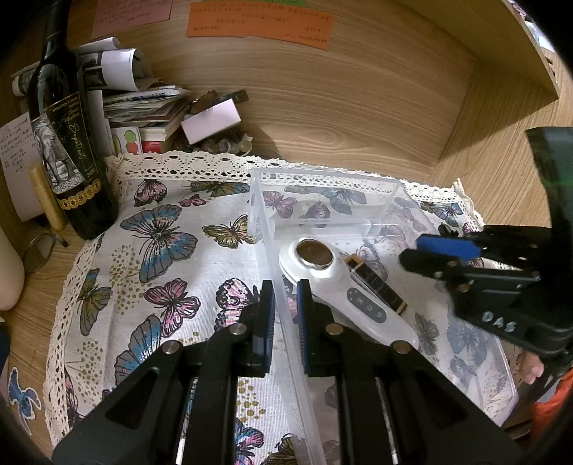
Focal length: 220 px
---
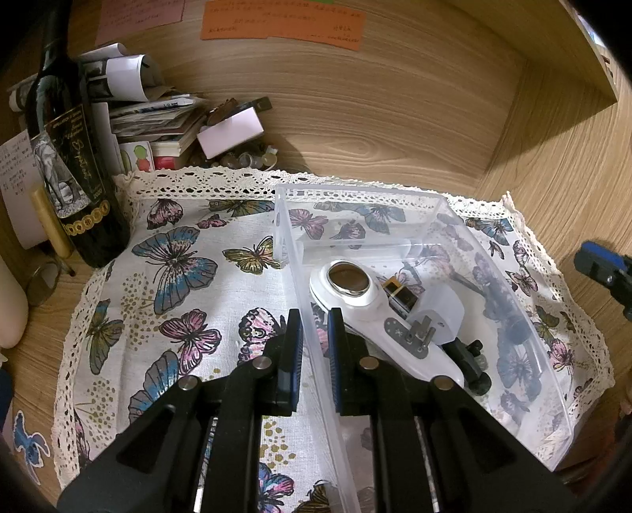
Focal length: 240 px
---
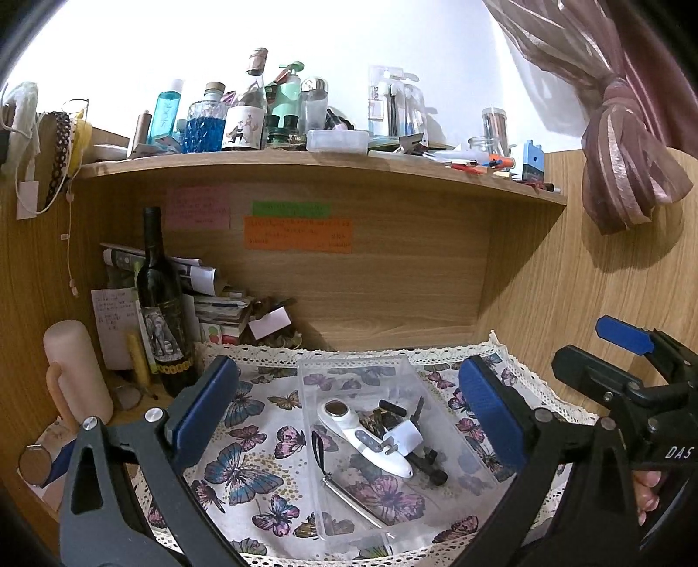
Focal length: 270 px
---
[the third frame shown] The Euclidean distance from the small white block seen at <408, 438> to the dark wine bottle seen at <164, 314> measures 35.2 centimetres.
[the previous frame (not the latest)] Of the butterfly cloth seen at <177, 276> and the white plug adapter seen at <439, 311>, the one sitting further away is the butterfly cloth.
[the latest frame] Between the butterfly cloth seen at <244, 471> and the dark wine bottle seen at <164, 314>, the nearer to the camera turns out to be the butterfly cloth.
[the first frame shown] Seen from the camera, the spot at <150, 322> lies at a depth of 13.6 centimetres.
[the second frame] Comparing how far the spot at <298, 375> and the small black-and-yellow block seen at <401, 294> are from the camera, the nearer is the spot at <298, 375>.
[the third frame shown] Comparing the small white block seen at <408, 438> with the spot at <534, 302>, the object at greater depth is the spot at <534, 302>.
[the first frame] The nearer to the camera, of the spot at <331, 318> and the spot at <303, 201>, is the spot at <331, 318>.
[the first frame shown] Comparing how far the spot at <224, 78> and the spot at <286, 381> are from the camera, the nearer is the spot at <286, 381>.
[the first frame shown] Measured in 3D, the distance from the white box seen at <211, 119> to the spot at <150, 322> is 22.9 centimetres.
